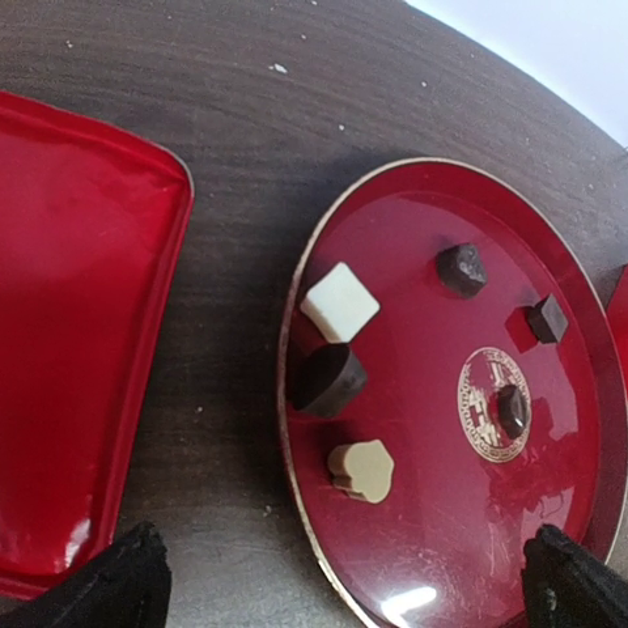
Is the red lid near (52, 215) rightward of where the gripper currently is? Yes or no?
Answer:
No
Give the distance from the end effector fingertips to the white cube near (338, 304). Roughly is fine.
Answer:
That's about 4in.
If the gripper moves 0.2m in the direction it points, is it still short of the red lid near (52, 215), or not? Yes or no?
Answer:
No
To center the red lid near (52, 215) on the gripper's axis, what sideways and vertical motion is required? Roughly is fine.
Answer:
Move 5in left and 3in up.
